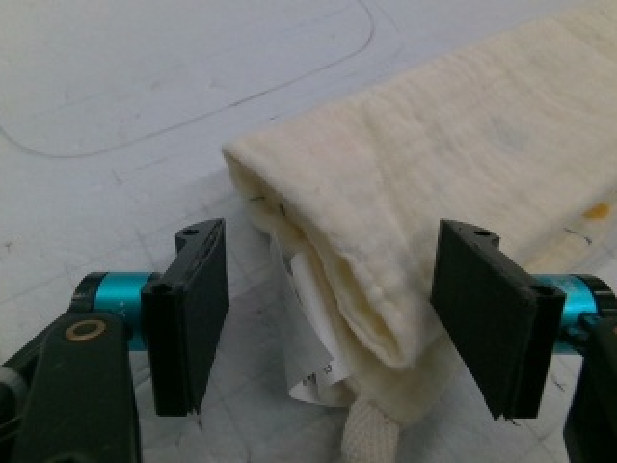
point (548, 394) camera range: 4.2 inches
real distance point (548, 394) to the white label at (307, 348): 2.6 inches
measured distance point (585, 315) to point (97, 180): 4.8 inches
which farther point (22, 130) or the white label at (307, 348): point (22, 130)
depth at point (317, 128): 4.2 inches
